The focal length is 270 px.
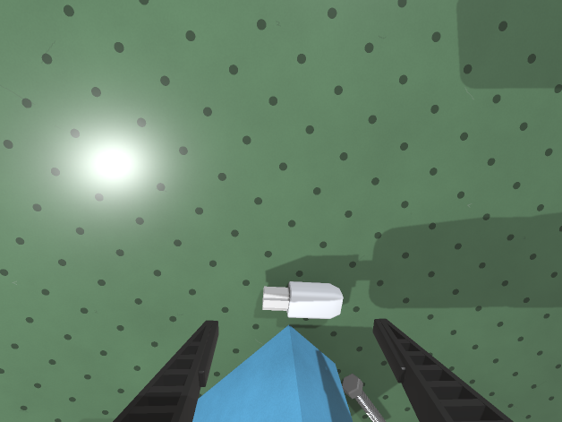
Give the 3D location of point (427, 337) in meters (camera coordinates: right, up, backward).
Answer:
(0.101, -0.087, -0.188)

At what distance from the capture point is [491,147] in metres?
0.151

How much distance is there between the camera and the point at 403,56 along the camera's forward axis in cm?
13.4

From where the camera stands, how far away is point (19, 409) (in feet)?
0.602

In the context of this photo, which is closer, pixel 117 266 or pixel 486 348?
pixel 117 266

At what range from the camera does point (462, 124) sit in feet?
0.479

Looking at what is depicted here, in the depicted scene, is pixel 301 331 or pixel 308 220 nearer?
pixel 308 220

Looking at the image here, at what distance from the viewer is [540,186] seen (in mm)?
160

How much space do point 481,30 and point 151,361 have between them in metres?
0.264

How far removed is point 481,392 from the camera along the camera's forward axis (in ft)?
0.684

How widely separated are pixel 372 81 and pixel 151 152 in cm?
11.7

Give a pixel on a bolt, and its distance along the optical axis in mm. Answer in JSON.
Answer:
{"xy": [355, 391], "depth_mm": 182}

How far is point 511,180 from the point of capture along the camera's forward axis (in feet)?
0.517

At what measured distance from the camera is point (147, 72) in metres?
0.129

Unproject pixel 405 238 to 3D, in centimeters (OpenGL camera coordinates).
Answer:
(7.5, -1.7, -16.4)

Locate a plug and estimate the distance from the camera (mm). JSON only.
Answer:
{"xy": [304, 300], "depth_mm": 156}

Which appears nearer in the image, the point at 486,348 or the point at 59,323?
the point at 59,323

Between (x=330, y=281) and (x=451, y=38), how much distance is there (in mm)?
142

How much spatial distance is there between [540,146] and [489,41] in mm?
66
